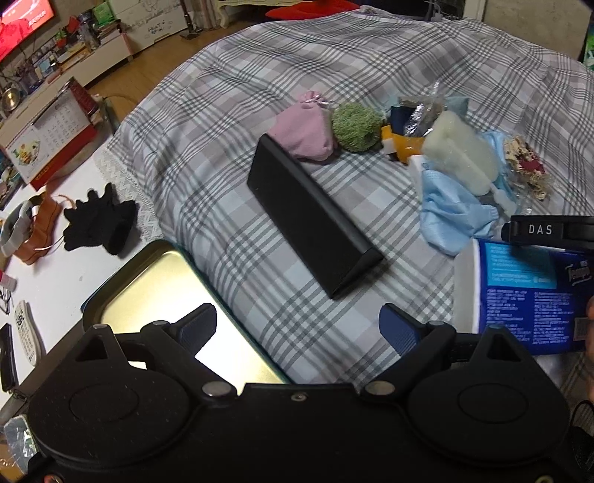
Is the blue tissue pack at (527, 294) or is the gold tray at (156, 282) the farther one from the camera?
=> The gold tray is further away.
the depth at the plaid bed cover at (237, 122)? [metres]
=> 0.356 metres from the camera.
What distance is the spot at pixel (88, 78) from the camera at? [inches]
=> 57.2 inches, roughly.
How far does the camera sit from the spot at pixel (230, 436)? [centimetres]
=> Roughly 4.6 centimetres.
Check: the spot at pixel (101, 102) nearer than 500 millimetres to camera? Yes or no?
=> no
